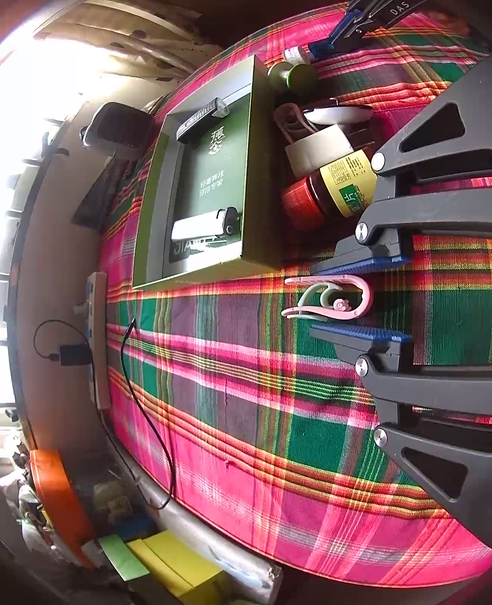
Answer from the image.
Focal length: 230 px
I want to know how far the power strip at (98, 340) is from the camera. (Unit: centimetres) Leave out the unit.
34.5
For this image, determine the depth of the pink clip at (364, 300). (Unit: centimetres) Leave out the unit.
10.1
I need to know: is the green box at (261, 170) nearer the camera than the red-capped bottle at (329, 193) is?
Nope
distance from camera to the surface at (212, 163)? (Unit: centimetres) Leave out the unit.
19.6
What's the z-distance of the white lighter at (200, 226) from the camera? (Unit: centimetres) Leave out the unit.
17.9
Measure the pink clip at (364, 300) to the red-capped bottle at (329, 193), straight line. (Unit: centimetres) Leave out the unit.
5.4
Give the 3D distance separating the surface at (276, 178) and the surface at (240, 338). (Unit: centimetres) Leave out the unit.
11.3
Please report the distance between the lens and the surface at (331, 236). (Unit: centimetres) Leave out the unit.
12.7
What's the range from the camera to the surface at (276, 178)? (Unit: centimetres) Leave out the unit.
14.1
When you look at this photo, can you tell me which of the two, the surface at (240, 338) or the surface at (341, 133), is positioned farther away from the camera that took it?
surface at (240, 338)
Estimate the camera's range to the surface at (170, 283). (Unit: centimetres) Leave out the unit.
17.1
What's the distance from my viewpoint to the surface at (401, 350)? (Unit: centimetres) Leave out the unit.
6.5
